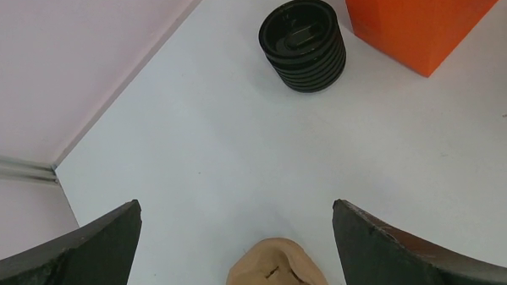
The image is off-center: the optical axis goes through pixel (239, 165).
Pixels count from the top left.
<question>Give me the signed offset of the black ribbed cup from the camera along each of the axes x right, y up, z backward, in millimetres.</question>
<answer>(74, 150, -395)</answer>
